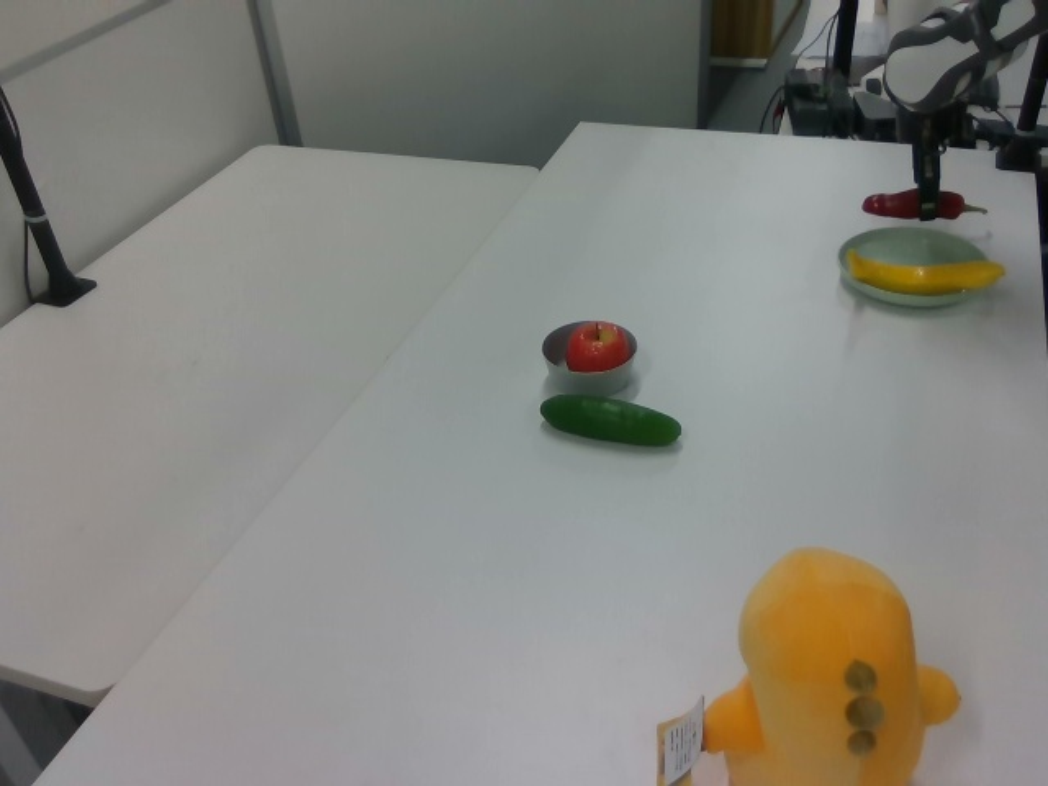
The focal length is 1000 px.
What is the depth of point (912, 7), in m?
1.240
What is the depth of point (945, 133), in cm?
134.9
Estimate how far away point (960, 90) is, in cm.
119.1
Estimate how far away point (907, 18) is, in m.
1.252
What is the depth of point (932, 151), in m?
1.361
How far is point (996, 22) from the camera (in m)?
1.069
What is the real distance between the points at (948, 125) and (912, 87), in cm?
19.7
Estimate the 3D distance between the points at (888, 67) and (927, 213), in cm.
30.0
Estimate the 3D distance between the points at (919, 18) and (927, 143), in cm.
17.7
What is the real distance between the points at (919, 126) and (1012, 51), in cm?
16.7
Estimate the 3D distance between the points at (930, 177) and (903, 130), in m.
0.076
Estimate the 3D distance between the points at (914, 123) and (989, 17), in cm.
27.7
